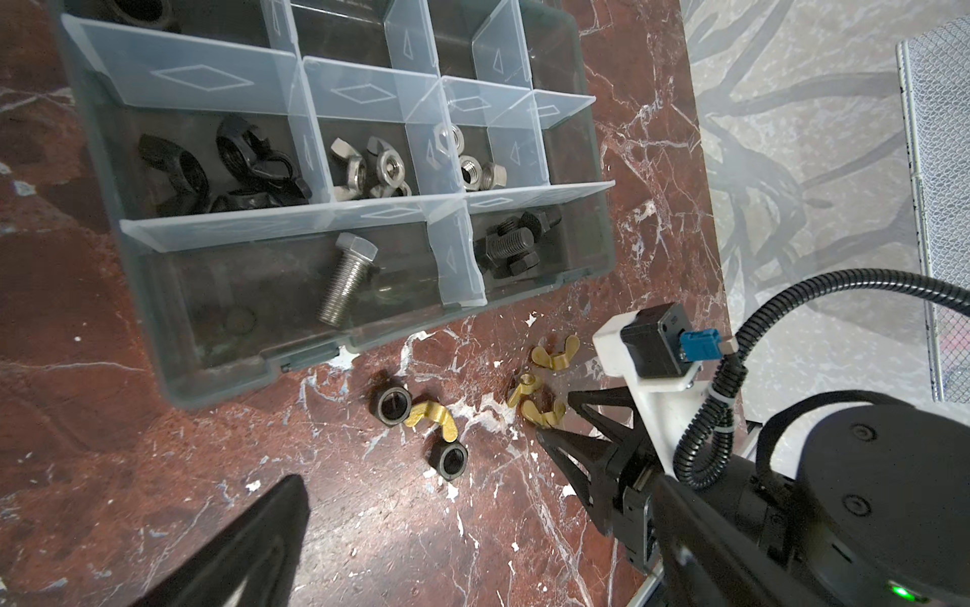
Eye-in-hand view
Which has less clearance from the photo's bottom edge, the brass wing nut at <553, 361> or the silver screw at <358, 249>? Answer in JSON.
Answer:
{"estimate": "the brass wing nut"}
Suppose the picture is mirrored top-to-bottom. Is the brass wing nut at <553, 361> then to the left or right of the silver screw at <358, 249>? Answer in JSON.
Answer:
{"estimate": "right"}
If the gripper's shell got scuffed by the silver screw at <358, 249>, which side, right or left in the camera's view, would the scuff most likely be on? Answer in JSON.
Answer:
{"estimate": "left"}
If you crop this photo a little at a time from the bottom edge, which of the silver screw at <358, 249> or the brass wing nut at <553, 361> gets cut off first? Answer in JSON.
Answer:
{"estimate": "the brass wing nut"}
